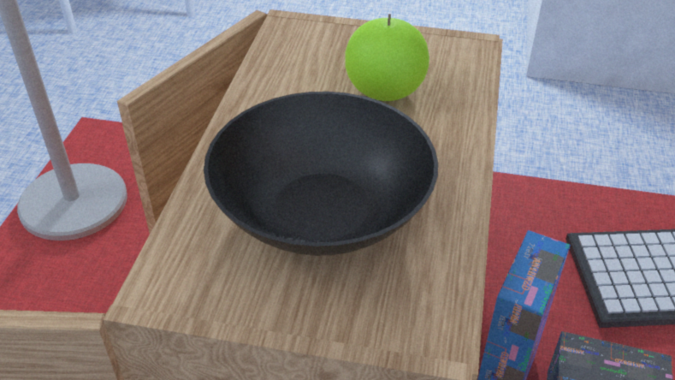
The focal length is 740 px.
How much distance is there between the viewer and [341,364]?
1.516 feet

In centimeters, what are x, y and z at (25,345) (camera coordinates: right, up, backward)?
(-20.5, -10.2, -49.2)

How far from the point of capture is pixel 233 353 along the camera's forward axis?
1.571 feet

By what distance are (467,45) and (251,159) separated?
0.275m

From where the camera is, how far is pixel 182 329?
1.563 ft

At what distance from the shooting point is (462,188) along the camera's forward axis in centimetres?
57.3

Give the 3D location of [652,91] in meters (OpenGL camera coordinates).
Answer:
(0.932, 0.292, -2.171)

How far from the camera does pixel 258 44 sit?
0.723 metres

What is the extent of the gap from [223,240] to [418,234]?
0.462 feet

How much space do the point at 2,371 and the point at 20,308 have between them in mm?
312

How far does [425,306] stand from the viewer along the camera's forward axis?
490mm

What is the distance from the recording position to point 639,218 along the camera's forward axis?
0.907 meters

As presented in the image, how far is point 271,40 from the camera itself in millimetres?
728

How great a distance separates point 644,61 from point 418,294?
73.42 inches

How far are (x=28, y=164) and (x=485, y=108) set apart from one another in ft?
5.181

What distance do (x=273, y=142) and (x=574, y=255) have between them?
17.23 inches

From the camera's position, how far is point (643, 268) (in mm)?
826

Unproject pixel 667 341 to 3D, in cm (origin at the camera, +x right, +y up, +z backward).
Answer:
(34.8, -16.0, -77.4)
